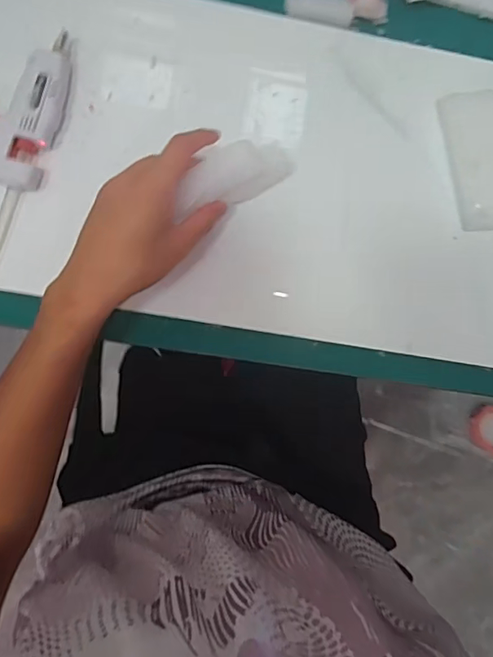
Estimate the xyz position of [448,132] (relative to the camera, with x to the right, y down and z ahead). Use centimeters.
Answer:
(18.8, -18.2, 41.9)

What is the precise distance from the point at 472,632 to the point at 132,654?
3.877 ft

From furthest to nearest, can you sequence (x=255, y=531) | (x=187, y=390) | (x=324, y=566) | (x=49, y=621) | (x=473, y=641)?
(x=473, y=641) > (x=187, y=390) > (x=255, y=531) > (x=324, y=566) > (x=49, y=621)

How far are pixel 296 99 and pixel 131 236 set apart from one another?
8.49 inches

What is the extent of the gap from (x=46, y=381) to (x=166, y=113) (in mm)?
246

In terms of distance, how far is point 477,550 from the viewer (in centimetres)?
120.1

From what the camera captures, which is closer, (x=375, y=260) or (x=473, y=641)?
(x=375, y=260)

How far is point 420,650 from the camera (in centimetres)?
31.1

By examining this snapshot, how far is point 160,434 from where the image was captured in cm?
55.3

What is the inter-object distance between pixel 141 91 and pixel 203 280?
0.590ft

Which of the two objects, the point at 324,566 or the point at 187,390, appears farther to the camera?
the point at 187,390

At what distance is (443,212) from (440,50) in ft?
0.568

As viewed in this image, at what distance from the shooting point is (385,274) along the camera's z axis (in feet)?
1.398

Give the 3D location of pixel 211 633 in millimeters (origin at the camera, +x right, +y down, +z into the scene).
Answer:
(-17, 154, 279)

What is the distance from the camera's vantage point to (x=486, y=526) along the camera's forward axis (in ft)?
3.956

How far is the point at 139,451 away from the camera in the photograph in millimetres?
542

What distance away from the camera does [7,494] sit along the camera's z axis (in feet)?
1.182

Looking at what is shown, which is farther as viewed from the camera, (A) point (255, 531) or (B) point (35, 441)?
(A) point (255, 531)

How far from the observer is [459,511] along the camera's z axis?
1.217m

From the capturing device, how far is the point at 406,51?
0.435m

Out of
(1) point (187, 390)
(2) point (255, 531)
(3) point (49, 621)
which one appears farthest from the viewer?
(1) point (187, 390)

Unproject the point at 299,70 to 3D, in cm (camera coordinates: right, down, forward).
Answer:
(5.0, -24.3, 42.4)

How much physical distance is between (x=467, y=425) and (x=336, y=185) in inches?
38.69
